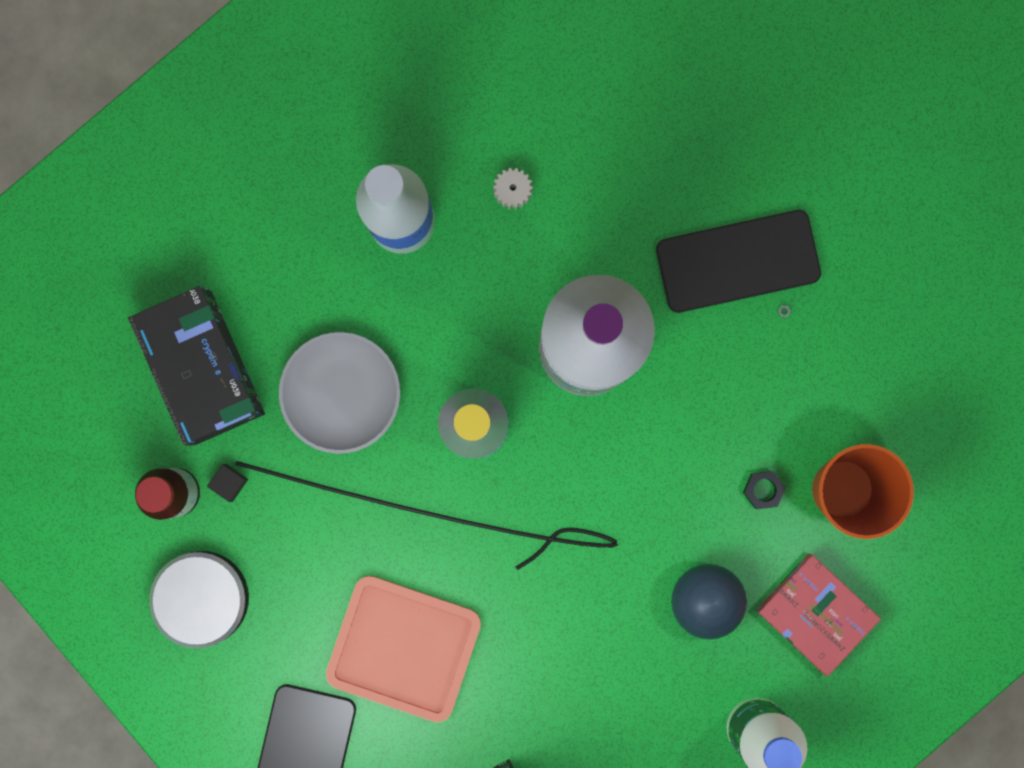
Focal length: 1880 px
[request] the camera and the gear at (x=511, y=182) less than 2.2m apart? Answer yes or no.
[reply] yes
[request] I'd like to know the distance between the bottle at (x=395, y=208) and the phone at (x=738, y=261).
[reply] 0.35m
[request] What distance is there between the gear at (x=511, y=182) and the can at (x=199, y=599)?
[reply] 0.47m
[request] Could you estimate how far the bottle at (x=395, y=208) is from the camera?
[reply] 1.52m
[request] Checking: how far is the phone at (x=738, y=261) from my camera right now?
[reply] 1.70m
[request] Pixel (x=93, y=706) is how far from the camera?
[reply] 2.59m
